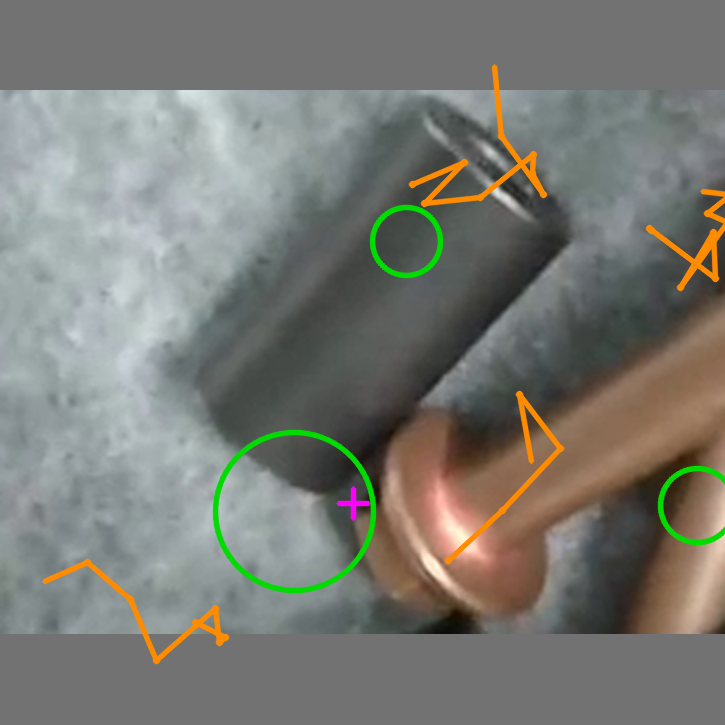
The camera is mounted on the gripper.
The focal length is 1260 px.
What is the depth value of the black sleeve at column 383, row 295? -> 10.9 cm
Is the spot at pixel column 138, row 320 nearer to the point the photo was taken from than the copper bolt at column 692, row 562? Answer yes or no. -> no
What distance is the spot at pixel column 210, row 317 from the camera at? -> 12.5 cm
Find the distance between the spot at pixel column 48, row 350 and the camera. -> 13.1 cm
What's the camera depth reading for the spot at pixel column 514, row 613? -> 11.4 cm
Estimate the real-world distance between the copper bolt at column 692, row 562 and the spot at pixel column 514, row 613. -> 1.8 cm
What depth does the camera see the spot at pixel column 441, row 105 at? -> 11.2 cm
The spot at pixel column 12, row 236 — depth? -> 13.0 cm
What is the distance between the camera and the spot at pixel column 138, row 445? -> 12.9 cm
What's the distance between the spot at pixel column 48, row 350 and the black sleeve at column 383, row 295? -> 3.9 cm
